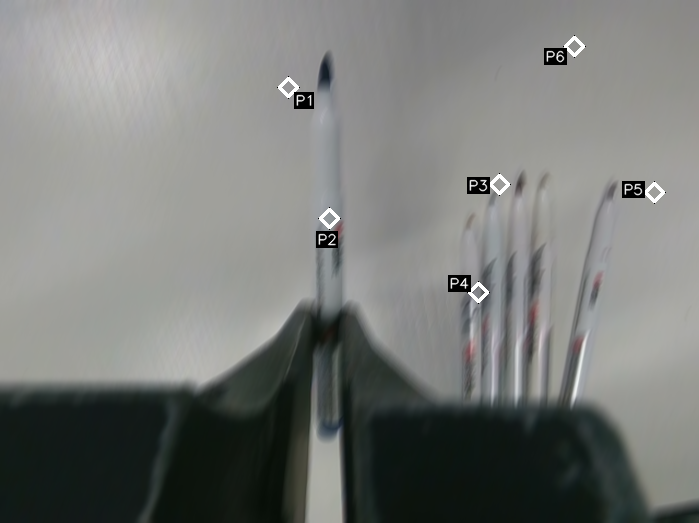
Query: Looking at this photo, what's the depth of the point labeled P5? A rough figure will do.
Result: ~208 mm
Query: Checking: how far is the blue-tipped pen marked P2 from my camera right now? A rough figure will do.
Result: ~120 mm
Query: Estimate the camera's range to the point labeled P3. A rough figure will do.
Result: ~203 mm
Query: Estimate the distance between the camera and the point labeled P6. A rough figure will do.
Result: ~189 mm
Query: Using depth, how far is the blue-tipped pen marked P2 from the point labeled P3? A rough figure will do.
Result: ~116 mm
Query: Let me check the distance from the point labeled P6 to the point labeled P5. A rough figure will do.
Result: ~82 mm
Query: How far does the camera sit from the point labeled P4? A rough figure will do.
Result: ~211 mm
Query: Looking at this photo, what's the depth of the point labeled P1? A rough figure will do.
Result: ~187 mm
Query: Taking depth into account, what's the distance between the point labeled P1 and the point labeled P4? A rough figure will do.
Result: ~132 mm
